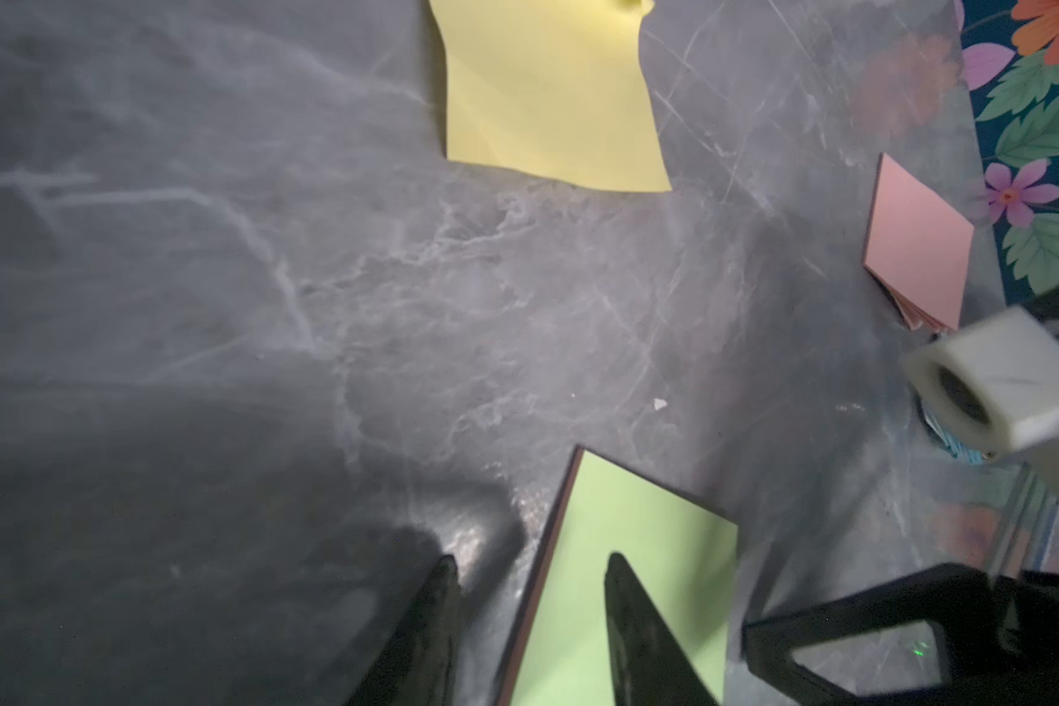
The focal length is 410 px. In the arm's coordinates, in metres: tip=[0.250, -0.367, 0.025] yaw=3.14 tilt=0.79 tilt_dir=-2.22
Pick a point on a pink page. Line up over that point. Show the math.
Pink page: at (919, 233)
Where the gripper would land: (515, 558)
Gap right in the picture ≈ 0.281 m
Gap up in the picture ≈ 0.135 m
Picture right, in the arm's axes = (cos(yaw), sin(yaw)) = (cos(3.14), sin(3.14)) = (-1.000, 0.002)
Picture up, in the arm's axes = (-sin(yaw), cos(yaw)) = (-0.002, -1.000)
Move = gap right · picture right + gap up · picture up = 0.281 · (-1.000, 0.002) + 0.135 · (-0.002, -1.000) = (-0.281, -0.134) m
Target = tip + move = (0.250, -0.367) + (-0.281, -0.134) = (-0.031, -0.501) m
Length of the move = √((-0.281)² + (-0.134)²) = 0.311 m
Lined up before moving (within 0.02 m)? 0.311 ≥ 0.02, so no
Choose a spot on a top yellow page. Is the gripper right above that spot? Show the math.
Top yellow page: at (551, 115)
Where the gripper would land: (515, 558)
Gap right in the picture ≈ 0.008 m
Gap up in the picture ≈ 0.115 m
Picture right, in the arm's axes = (cos(yaw), sin(yaw)) = (cos(3.14), sin(3.14)) = (-1.000, 0.002)
Picture up, in the arm's axes = (-sin(yaw), cos(yaw)) = (-0.002, -1.000)
Move = gap right · picture right + gap up · picture up = 0.008 · (-1.000, 0.002) + 0.115 · (-0.002, -1.000) = (-0.008, -0.115) m
Target = tip + move = (0.250, -0.367) + (-0.008, -0.115) = (0.242, -0.482) m
Length of the move = √((-0.008)² + (-0.115)²) = 0.115 m
Lined up (within 0.02 m)? 0.115 ≥ 0.02, so no
